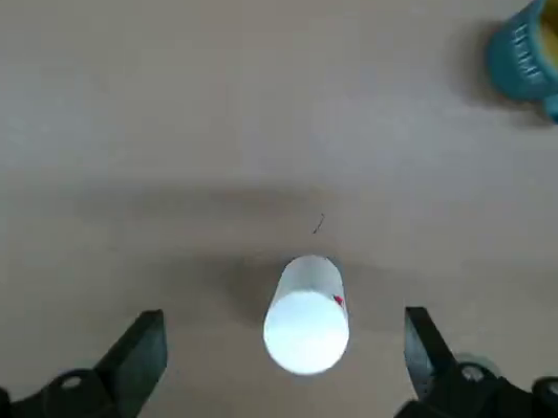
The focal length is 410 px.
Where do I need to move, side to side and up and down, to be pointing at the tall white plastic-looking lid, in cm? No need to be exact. Right by 1 centimetre, then down by 7 centimetres.
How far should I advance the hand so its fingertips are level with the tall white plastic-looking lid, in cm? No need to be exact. 11 centimetres.
